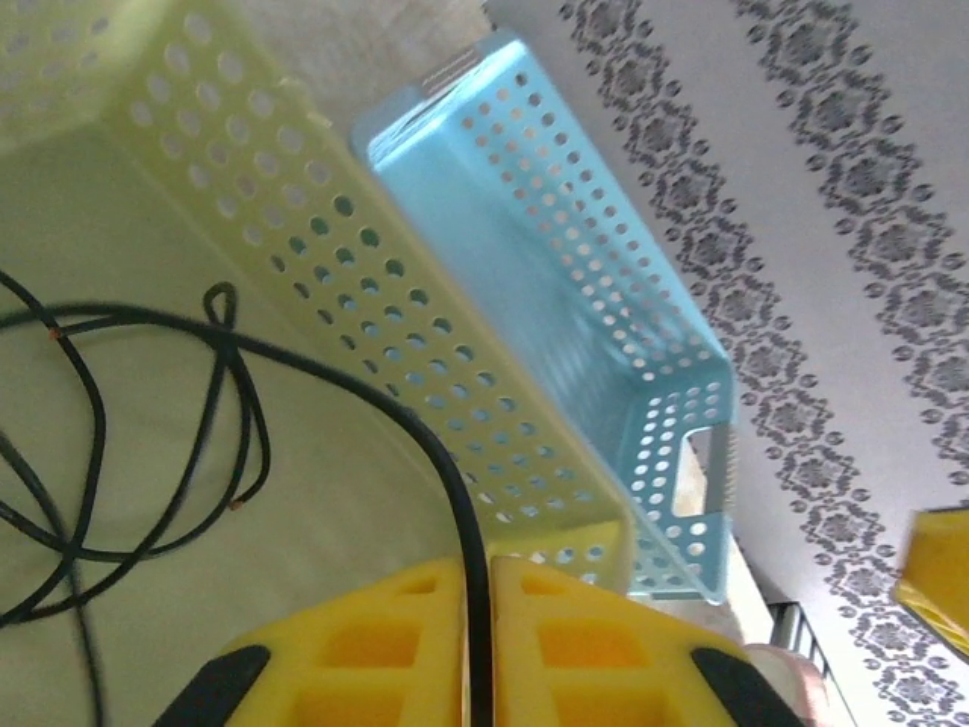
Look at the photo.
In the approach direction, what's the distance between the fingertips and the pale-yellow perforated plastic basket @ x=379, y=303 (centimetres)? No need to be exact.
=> 16 centimetres
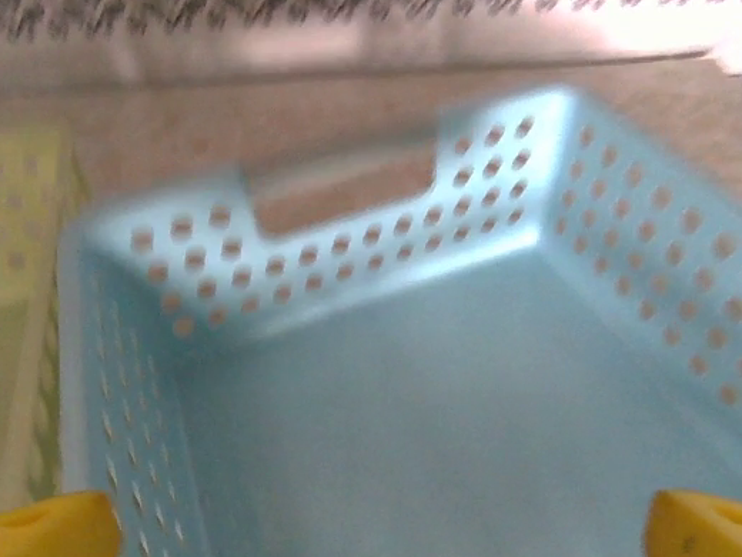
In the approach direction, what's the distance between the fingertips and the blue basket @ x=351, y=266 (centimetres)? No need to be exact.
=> 17 centimetres
